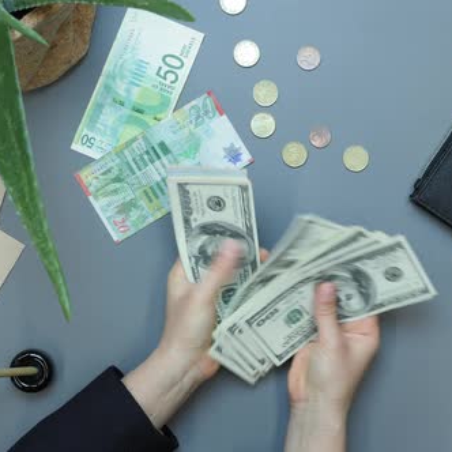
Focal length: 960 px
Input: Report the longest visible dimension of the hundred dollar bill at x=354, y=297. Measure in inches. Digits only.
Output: 6.2
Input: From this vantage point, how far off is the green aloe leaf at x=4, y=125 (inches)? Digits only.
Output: 23.7
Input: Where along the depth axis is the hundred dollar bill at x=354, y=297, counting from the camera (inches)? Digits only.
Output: 29.5
